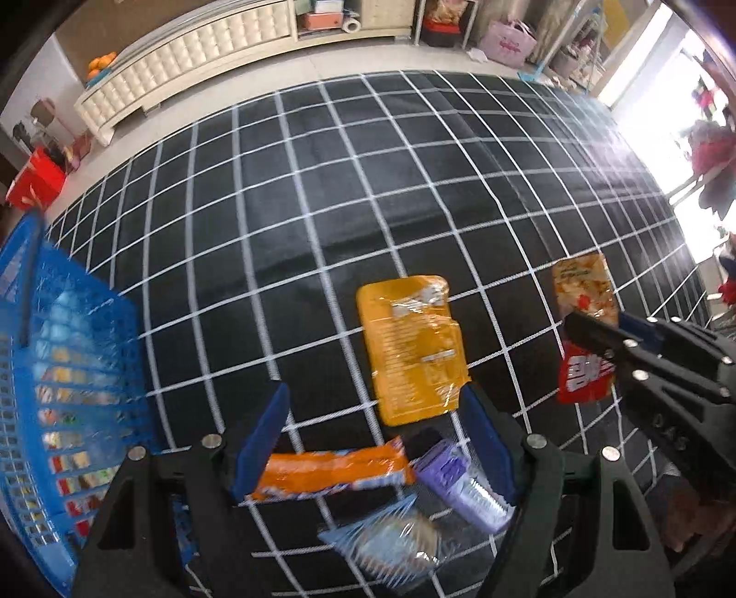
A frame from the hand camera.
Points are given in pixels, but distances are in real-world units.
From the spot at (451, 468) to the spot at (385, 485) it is 4.5 centimetres.
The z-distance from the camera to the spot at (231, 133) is 22.0 centimetres.
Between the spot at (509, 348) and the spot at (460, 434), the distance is 6.8 centimetres.
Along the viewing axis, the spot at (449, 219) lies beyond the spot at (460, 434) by 3.8 centimetres.
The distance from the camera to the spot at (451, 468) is 13.9 centimetres.
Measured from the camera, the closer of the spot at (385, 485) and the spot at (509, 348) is the spot at (385, 485).
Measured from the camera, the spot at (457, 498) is 13.5 centimetres away.
